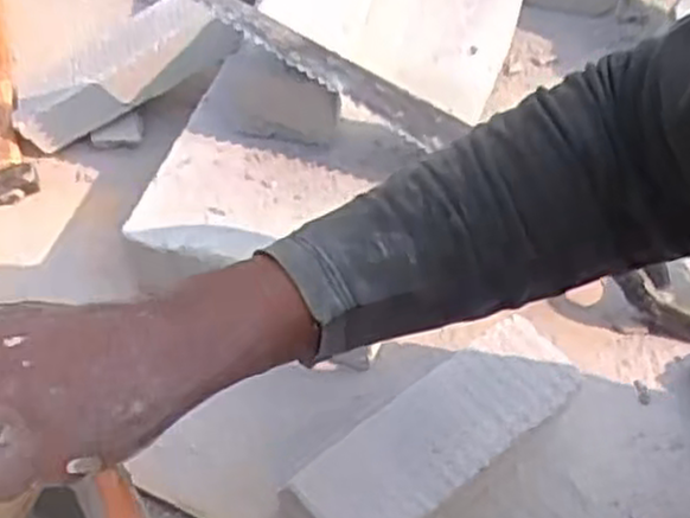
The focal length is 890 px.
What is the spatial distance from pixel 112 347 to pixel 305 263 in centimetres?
8.7

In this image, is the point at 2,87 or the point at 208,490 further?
the point at 2,87

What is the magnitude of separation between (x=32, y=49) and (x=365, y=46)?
32.7 centimetres

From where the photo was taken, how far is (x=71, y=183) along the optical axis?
78.0cm

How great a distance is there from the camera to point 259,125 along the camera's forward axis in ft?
2.30

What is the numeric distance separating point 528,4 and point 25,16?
18.29 inches

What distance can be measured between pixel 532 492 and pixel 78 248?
39.1 cm

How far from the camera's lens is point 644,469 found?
0.64 m

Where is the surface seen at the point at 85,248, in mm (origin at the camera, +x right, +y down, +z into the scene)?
(-202, -7, 698)

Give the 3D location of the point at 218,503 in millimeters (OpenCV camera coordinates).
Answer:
(-88, 170, 603)

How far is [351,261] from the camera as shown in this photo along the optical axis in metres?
0.37

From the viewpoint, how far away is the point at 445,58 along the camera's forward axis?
758mm

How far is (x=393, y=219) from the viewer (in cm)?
38.1

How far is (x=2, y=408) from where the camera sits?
0.33 metres

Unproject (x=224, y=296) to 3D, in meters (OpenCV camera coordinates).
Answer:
(-0.050, 0.016, 0.367)

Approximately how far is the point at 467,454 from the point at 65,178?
0.43 metres

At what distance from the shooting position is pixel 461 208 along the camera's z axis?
0.38 m

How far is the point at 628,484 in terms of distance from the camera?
635mm

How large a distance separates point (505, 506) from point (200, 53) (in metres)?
0.44
